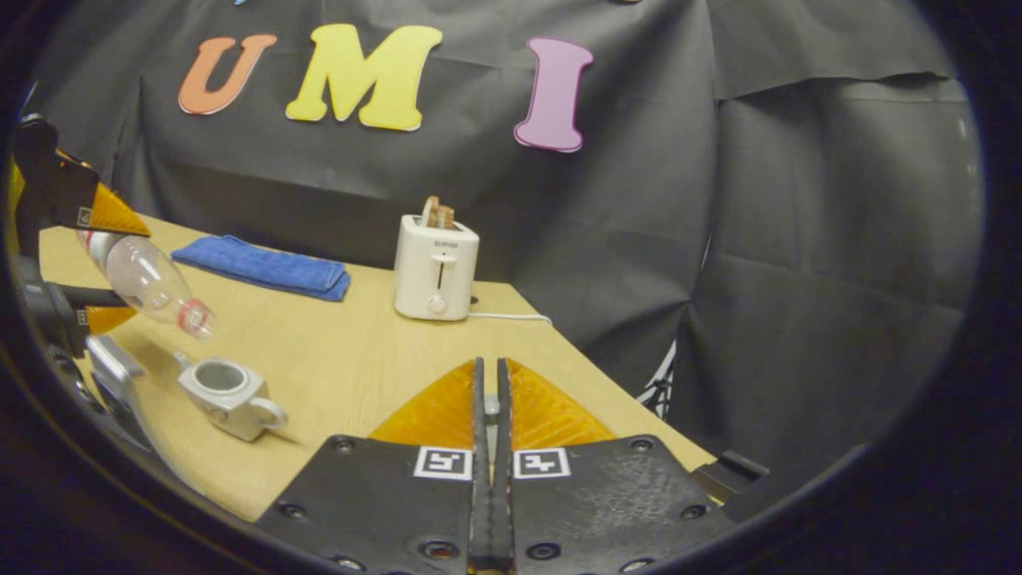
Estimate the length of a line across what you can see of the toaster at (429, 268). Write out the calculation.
Physical size: about 12.8 cm
Opposite edges: (395, 264), (473, 273)
Size in the image = sqrt((473 - 395)^2 + (273 - 264)^2) = 79 px
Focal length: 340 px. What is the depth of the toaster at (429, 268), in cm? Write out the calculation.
Depth = focal length * physical size / size in the image = 340 * 12.8 / 79 = 55.1 cm
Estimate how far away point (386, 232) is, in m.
0.745
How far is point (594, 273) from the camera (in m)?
0.769
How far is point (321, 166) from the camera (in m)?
0.688
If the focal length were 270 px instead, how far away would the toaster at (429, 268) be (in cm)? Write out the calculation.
Depth = focal length * physical size / size in the image = 270 * 12.8 / 79 = 43.7 cm
